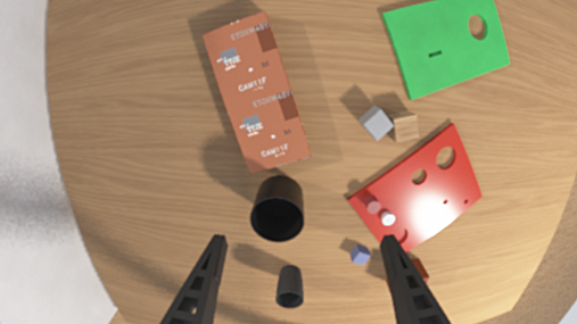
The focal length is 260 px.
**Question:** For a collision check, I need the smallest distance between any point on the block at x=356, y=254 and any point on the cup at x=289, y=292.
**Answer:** 0.092 metres

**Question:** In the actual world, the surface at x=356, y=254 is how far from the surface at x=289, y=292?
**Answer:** 0.141 metres

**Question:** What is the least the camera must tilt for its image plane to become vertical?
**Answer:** 70°

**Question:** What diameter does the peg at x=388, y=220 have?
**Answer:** 0.021 metres

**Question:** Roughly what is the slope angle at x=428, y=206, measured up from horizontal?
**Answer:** 0°

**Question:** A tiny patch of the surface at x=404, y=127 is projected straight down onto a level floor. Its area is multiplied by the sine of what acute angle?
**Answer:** 90°

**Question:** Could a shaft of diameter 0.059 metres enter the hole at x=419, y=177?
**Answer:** no

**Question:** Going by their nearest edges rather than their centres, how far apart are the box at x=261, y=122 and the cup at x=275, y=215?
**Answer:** 0.022 metres

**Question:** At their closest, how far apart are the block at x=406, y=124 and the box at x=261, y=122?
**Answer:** 0.120 metres

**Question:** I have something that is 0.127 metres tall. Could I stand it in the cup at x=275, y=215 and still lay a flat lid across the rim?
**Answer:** no

